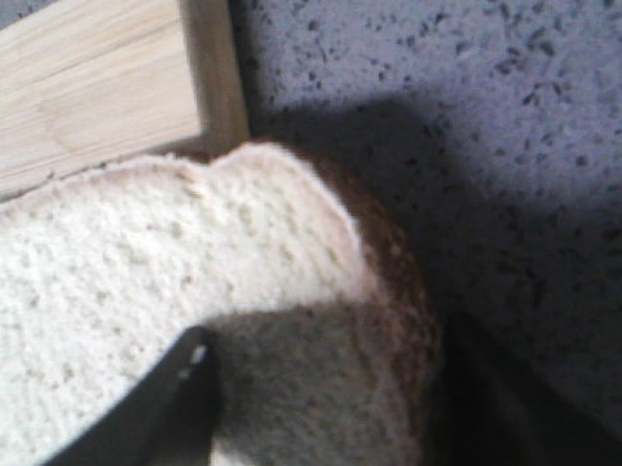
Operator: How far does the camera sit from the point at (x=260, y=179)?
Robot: 11.3 cm.
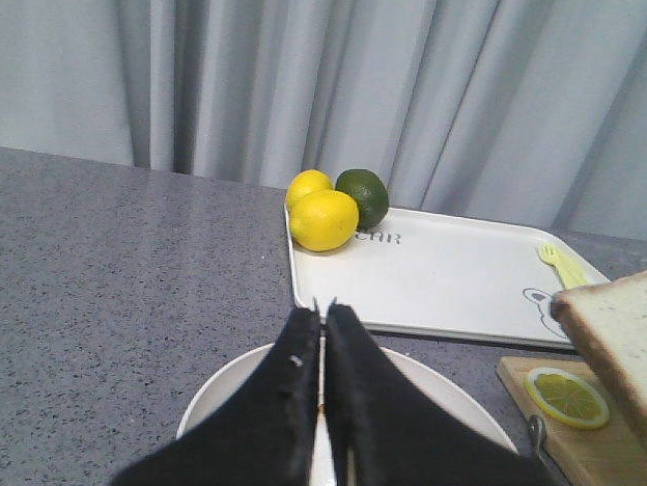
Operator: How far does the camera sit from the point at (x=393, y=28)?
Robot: 63.0 cm.
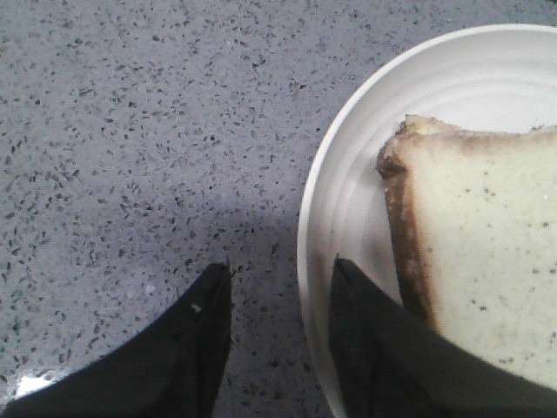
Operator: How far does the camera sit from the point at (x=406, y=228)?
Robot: 12.5 cm.
